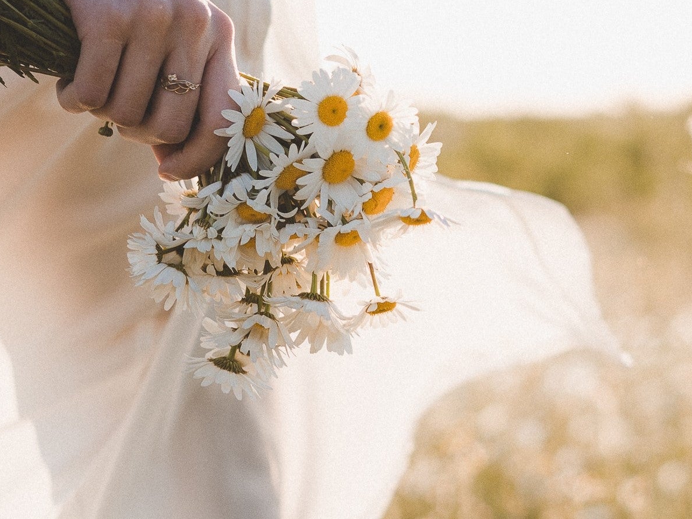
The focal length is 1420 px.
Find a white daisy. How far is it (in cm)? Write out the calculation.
Position in the image: (162, 263)
Opposite edges: (142, 215), (184, 309)
Size in pixels = sqrt((184 - 142)^2 + (309 - 215)^2) = 103 px
Actual size ≈ 5.0 cm
Depth = focal length * actual size / size in pixels = 1420 * 5.0 / 103 = 68.9 cm
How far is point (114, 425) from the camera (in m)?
0.879
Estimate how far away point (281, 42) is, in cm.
91.4
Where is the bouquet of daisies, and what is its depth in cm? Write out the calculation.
Position in the image: (290, 224)
Opposite edges: (195, 375), (385, 92)
Size in pixels = sqrt((385 - 195)^2 + (375 - 92)^2) = 341 px
Actual size ≈ 16.7 cm
Depth = focal length * actual size / size in pixels = 1420 * 16.7 / 341 = 69.5 cm
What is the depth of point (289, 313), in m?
0.695
